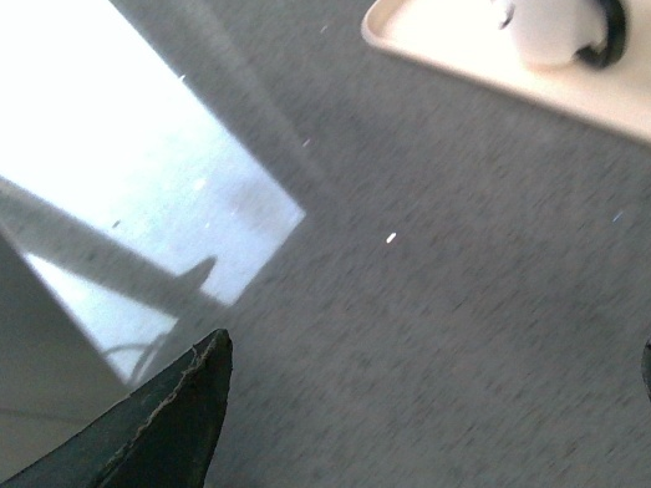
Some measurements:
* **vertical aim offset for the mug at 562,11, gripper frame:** 1.4 inches up
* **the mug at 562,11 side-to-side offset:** 3.9 inches to the right
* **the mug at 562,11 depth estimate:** 12.6 inches
